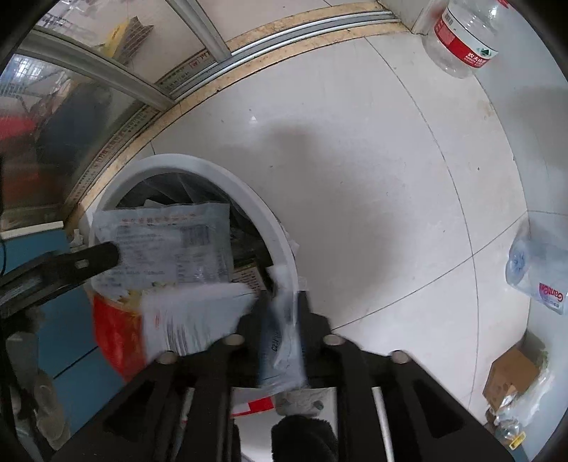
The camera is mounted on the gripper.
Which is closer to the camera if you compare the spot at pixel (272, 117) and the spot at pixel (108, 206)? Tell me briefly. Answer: The spot at pixel (108, 206) is nearer.
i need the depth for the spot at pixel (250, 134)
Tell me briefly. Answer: 15.1 in.
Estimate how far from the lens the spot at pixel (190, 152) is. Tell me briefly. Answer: Roughly 15.9 in.
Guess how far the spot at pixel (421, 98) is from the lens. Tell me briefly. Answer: Approximately 12.7 in.
